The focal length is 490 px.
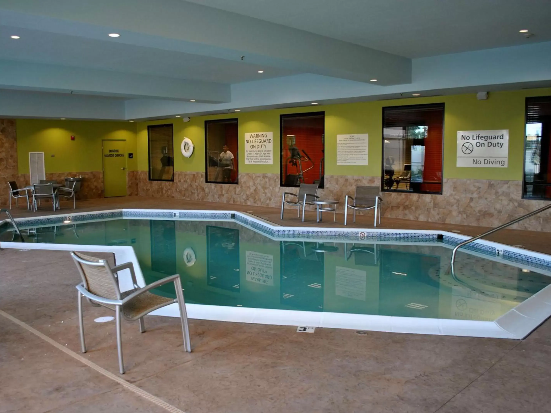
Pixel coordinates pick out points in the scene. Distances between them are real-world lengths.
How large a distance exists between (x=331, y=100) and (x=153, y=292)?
248 inches

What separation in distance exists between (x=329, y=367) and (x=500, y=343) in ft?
4.22

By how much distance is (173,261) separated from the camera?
7342 mm

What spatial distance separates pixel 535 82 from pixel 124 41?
20.8 feet

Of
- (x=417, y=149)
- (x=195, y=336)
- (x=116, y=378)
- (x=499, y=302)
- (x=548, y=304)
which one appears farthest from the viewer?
(x=417, y=149)

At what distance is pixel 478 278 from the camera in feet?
20.2

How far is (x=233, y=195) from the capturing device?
45.4ft

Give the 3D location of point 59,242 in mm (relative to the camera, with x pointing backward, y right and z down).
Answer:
(-8642, -3833, 641)

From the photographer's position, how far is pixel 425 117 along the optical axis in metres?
9.90

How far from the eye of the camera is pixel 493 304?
16.8ft

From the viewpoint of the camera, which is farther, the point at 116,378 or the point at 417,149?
the point at 417,149

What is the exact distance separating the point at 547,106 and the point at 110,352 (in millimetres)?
8233

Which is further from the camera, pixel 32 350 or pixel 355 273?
pixel 355 273

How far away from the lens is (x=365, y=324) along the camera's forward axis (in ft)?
12.6

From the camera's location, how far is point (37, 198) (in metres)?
12.9

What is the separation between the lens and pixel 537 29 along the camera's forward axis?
6731 millimetres

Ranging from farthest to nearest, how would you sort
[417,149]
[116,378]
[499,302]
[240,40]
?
[417,149] → [240,40] → [499,302] → [116,378]

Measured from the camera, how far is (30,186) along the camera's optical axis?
13.0 meters

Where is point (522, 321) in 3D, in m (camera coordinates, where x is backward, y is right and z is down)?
(-3.77, 1.92, 0.90)

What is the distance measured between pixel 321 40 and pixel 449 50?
2.47 meters

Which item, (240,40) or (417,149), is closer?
(240,40)

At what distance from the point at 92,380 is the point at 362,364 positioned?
1.65 m

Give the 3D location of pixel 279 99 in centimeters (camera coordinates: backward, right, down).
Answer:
(-1108, 9, -243)
